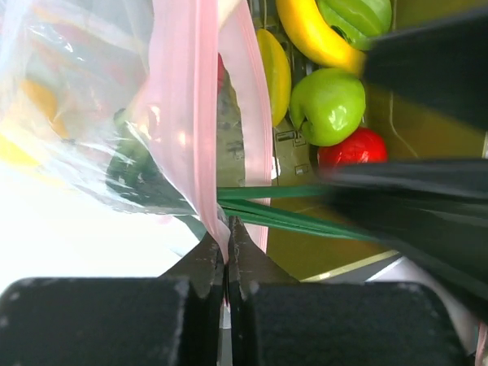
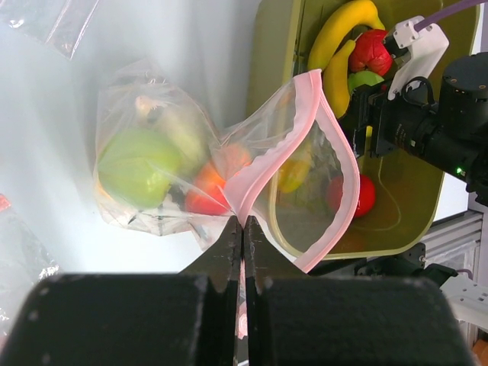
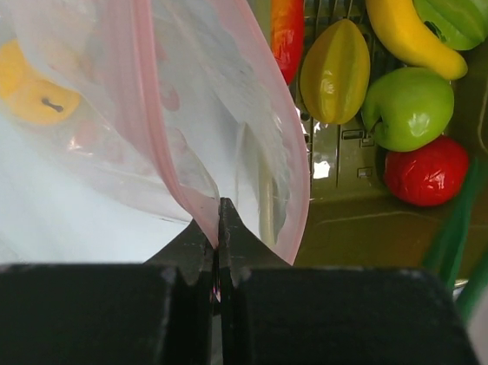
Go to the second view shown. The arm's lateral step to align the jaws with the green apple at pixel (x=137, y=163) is 0.12m left.
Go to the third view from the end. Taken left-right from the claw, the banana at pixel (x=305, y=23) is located 0.08m right.
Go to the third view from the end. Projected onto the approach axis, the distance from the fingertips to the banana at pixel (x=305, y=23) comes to 0.23m.
